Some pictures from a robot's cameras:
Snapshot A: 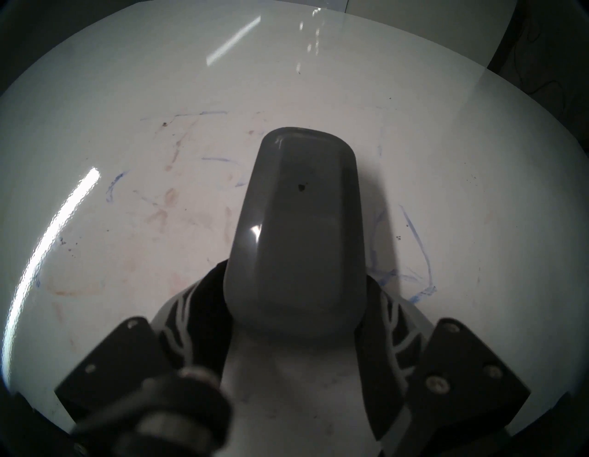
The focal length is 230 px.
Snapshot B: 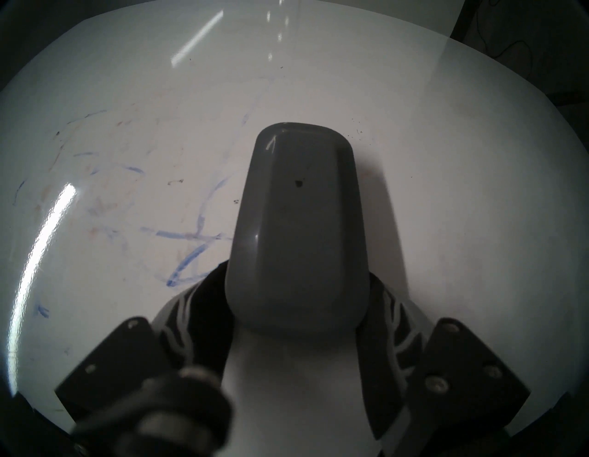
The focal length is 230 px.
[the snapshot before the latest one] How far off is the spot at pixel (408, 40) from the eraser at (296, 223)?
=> 563 mm
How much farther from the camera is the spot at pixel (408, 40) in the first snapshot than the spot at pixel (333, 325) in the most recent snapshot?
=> 325 mm
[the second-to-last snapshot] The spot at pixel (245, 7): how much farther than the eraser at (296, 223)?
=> 297 mm
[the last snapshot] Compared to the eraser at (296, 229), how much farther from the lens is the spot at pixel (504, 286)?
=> 26 mm
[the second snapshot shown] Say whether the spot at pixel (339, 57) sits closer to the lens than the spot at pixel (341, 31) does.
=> yep
